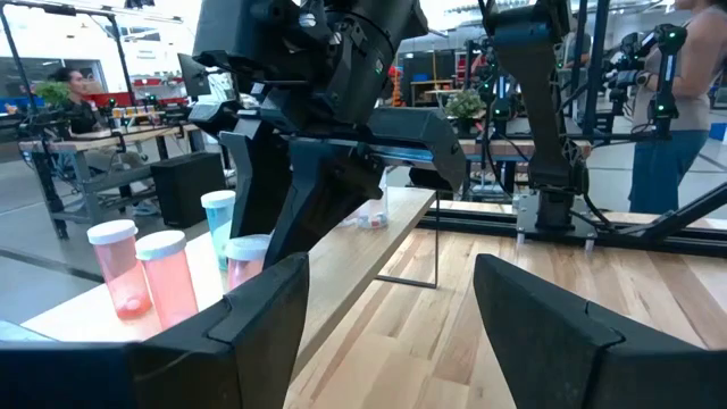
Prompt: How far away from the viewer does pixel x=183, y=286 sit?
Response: About 0.226 m from the camera.

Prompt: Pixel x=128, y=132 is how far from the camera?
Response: I'd estimate 3.012 m.

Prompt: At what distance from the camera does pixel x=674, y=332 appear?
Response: About 0.411 m from the camera.

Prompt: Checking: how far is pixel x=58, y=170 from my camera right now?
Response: Close to 3.040 m.

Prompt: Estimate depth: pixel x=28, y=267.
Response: 2.513 m.

